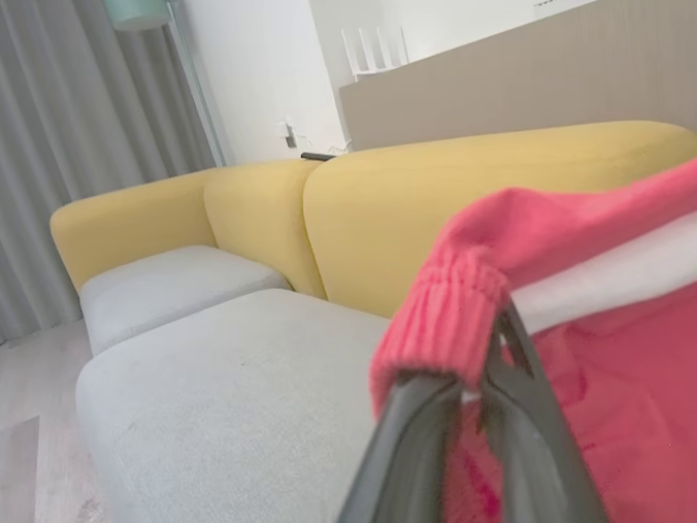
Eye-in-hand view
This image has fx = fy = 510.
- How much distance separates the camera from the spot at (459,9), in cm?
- 150.9 centimeters
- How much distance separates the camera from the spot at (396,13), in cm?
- 178.4 centimeters
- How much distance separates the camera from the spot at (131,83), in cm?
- 333.1 centimeters
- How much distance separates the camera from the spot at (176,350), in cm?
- 120.3 centimeters
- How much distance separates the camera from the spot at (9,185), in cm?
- 313.2 centimeters
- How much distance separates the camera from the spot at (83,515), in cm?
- 135.2 centimeters
